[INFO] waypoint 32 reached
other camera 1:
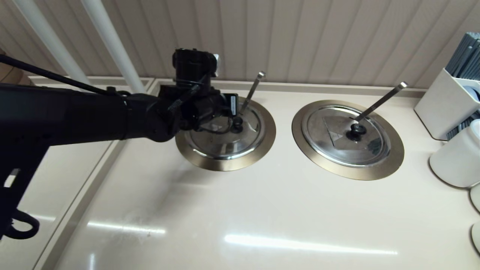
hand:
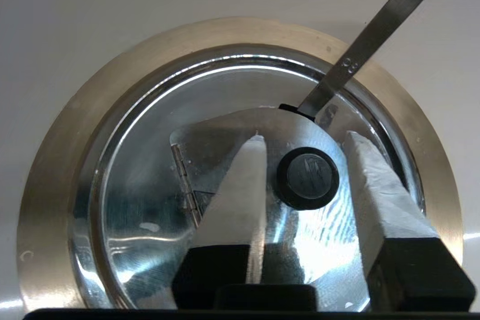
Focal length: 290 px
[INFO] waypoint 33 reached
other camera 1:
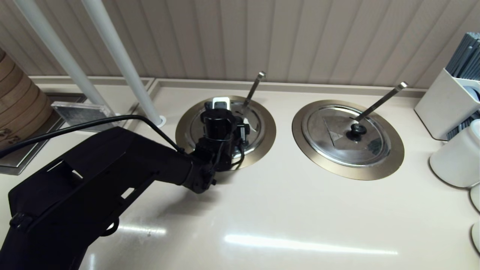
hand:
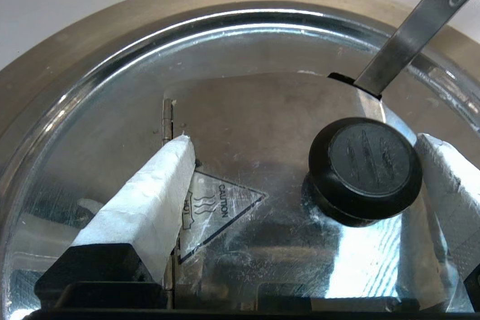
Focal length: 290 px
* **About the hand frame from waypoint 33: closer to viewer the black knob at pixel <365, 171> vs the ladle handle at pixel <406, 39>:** the black knob
